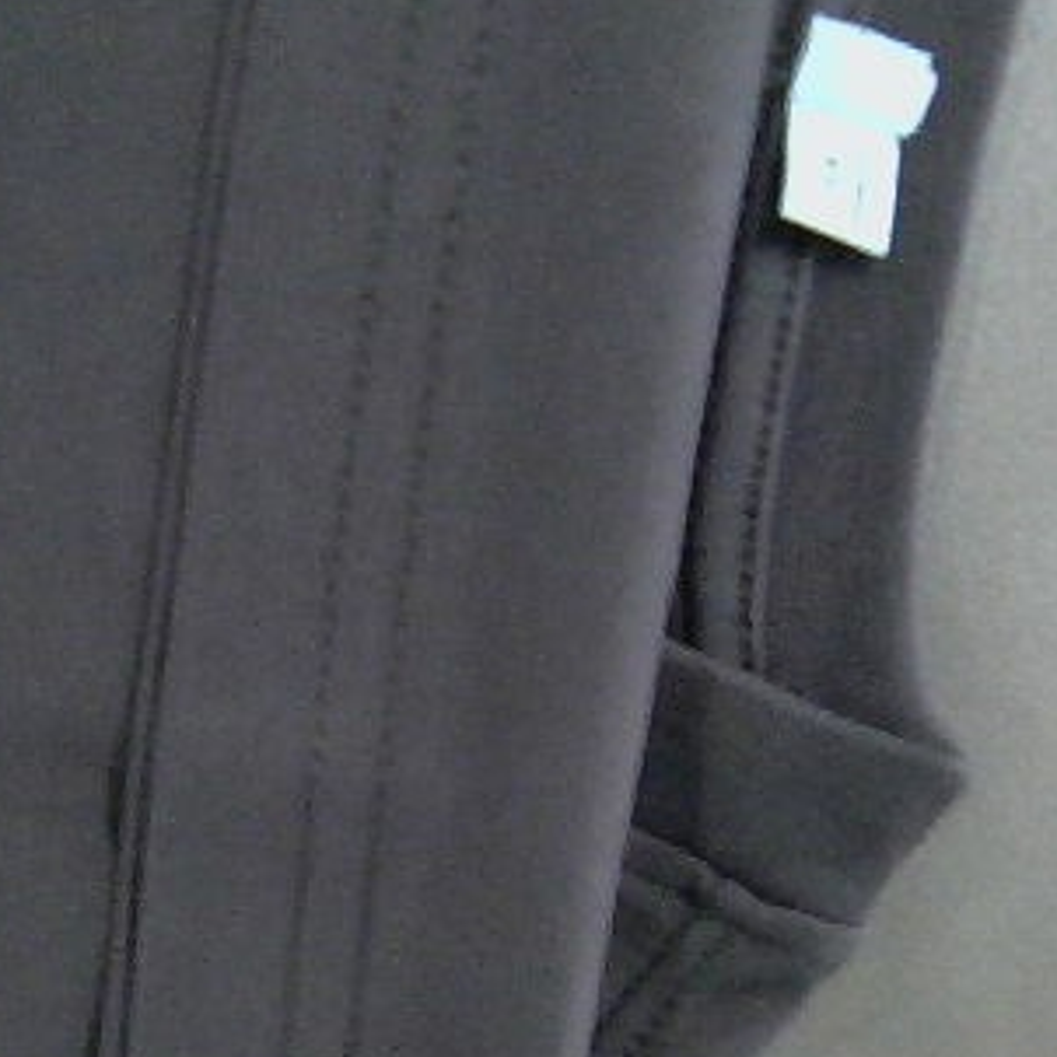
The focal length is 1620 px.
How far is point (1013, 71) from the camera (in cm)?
15.3
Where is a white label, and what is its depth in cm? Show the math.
Location: (862, 127)
Opposite edges: (819, 236), (876, 34)
Apparent size = sqrt((876 - 819)^2 + (236 - 34)^2) = 210 px
Physical size ≈ 1.9 cm
Distance from the camera = focal length * physical size / apparent size = 1620 * 1.9 / 210 = 14.7 cm
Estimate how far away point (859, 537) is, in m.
0.153
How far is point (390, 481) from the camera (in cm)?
14.7
